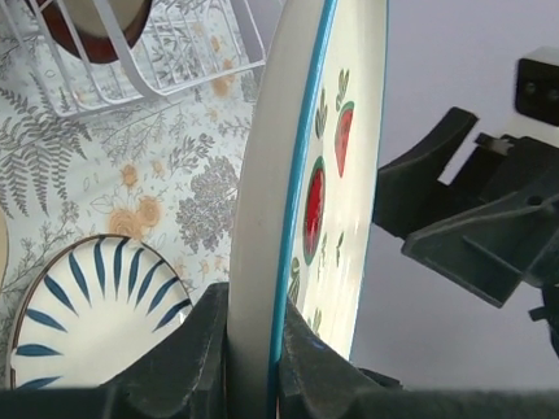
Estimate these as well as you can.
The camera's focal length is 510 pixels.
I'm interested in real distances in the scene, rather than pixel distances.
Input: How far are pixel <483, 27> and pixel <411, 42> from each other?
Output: 89 mm
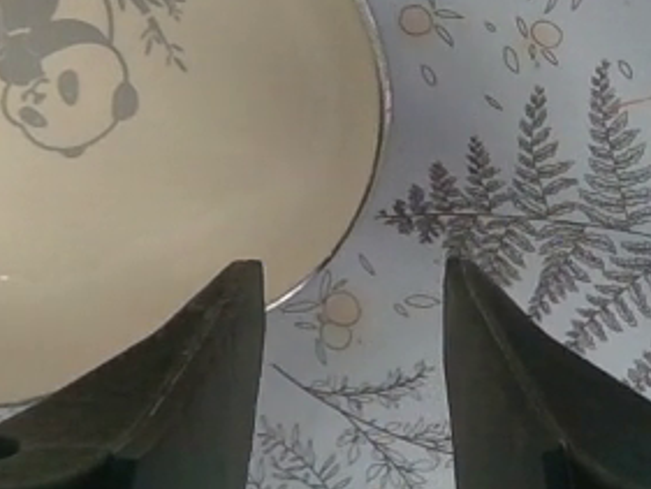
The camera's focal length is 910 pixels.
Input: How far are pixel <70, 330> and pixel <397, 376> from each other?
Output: 88 mm
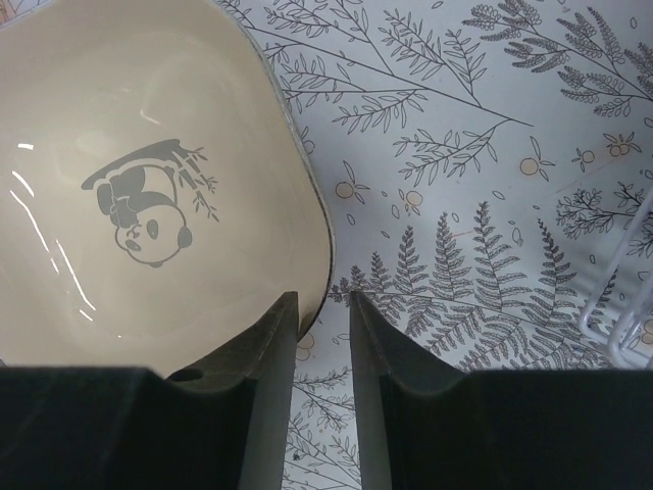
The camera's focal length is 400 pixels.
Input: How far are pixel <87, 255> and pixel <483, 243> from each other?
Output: 186 mm
